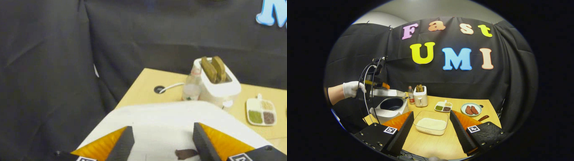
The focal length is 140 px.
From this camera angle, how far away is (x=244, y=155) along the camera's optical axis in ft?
0.207

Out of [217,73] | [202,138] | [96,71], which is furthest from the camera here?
[96,71]

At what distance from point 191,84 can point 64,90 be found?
0.695 meters

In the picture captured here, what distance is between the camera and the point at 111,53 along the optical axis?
0.838 metres

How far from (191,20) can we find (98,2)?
532mm

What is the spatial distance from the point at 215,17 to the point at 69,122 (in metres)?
1.089

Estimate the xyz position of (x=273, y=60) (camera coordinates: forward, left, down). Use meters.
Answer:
(0.481, -0.742, -0.114)

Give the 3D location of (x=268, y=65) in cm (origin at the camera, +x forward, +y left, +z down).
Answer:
(52.1, -72.5, -7.8)

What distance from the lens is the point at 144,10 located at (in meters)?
0.584

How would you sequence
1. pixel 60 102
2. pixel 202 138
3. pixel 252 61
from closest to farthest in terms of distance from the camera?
pixel 202 138
pixel 252 61
pixel 60 102

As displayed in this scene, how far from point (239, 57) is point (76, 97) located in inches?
39.98

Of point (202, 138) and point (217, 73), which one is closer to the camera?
point (202, 138)

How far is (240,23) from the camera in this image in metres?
0.457

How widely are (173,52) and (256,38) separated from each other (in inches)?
18.52

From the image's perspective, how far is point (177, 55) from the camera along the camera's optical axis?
69.5 cm

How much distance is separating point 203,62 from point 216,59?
5.5cm

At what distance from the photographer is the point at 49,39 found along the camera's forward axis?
21.11 inches

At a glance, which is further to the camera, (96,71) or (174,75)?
(96,71)

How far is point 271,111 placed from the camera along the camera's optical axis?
0.394 metres

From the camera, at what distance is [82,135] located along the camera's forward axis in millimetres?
867

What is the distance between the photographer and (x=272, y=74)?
0.536 metres

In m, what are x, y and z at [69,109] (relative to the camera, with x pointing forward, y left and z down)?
(0.748, 0.482, 0.218)
